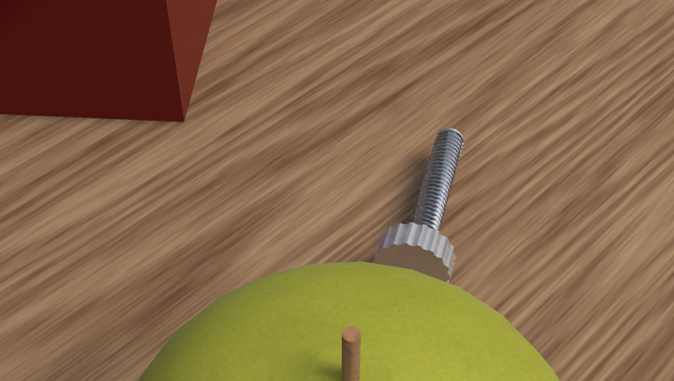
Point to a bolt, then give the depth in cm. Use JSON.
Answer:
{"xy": [423, 232], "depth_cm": 22.7}

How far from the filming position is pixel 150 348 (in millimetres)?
227

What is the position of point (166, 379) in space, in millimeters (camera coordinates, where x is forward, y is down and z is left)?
(142, 28, 25)

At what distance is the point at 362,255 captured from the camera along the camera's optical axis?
24.8 centimetres

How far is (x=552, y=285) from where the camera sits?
0.789 ft

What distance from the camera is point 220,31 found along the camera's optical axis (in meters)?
0.317

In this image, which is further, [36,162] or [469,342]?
[36,162]

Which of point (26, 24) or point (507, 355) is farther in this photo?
point (26, 24)

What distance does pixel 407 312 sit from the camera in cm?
14.2

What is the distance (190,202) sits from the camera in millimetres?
261

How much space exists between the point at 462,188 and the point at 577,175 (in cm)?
3.3

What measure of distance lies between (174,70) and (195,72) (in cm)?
2.8

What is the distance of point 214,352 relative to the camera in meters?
0.140

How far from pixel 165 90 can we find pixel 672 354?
154 millimetres

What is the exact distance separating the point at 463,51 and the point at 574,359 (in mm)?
121

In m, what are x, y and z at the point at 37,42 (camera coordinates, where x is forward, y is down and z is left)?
(0.266, -0.041, 0.084)

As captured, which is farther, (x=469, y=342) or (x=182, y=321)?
(x=182, y=321)

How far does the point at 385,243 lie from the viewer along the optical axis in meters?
0.229
